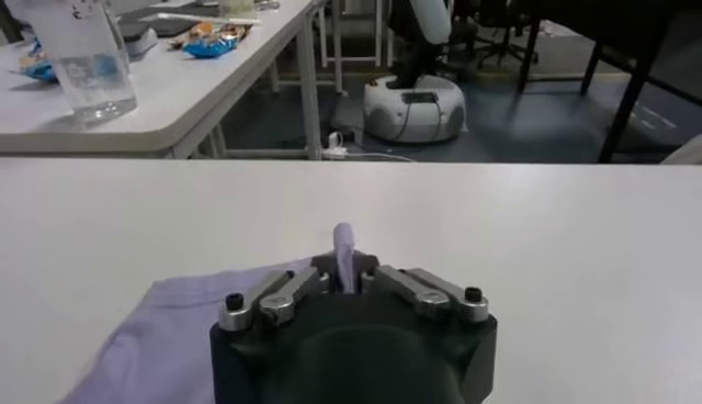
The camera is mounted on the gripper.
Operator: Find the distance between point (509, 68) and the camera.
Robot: 3165 mm
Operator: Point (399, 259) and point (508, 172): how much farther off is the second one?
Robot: 80 mm
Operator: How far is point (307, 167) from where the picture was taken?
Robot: 322 mm
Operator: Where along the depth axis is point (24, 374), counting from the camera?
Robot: 173 mm
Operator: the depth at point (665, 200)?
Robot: 269 mm
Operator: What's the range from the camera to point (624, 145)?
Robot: 1961 mm
